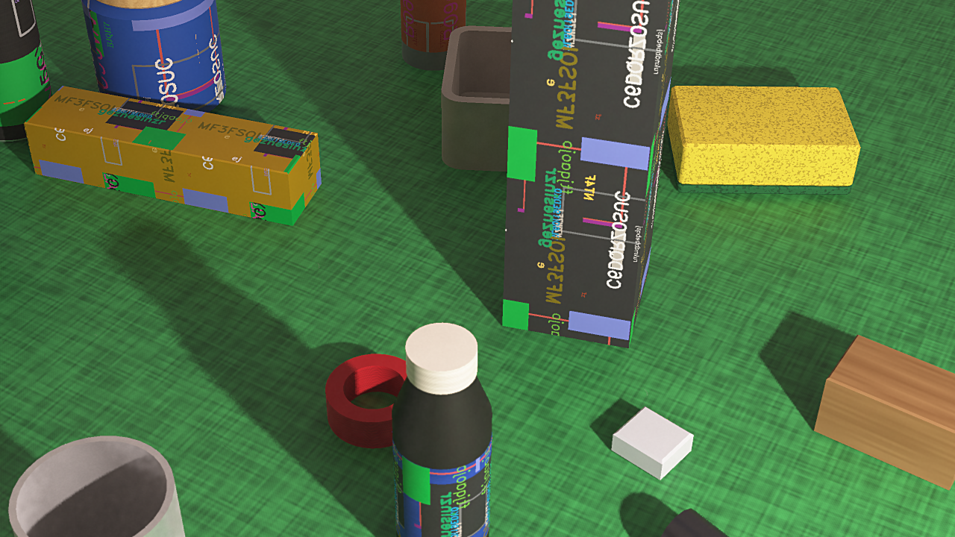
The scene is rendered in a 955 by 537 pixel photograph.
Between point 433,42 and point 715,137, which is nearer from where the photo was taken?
point 715,137

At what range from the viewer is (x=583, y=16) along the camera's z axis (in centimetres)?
63.2

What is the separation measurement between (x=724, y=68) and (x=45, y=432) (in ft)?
1.78

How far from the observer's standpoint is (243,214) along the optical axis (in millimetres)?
841

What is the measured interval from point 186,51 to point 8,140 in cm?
13.3

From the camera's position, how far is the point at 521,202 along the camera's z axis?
0.71 metres

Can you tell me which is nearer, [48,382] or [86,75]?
[48,382]

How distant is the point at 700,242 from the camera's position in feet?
2.72

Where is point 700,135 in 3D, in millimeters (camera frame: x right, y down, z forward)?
(140, -83, 852)

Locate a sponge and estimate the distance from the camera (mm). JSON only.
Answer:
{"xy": [761, 140], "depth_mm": 848}

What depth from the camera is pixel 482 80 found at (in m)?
0.95

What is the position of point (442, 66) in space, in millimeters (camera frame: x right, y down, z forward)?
(-25, -145, 979)

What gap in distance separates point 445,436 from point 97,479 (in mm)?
154

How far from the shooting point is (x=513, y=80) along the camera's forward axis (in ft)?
2.18

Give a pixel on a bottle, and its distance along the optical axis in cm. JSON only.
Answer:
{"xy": [442, 438], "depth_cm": 57.2}

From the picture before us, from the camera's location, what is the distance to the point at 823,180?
33.85 inches

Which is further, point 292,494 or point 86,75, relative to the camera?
point 86,75

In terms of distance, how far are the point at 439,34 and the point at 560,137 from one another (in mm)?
309

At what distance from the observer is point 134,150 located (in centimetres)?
83.5
